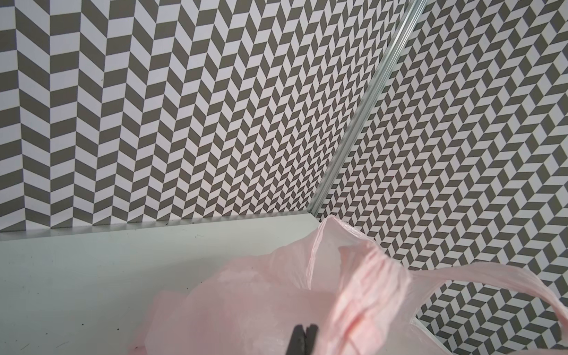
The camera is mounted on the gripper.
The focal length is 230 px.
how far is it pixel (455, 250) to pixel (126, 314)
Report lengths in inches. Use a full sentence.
In the real scene, pixel (455, 250) and pixel (126, 314) are separated by 27.6 inches, point to point.

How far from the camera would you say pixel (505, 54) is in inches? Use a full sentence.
The distance between the lens and pixel (505, 54) is 20.4 inches.

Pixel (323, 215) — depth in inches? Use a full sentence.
Pixel (323, 215) is at a depth of 32.1 inches.

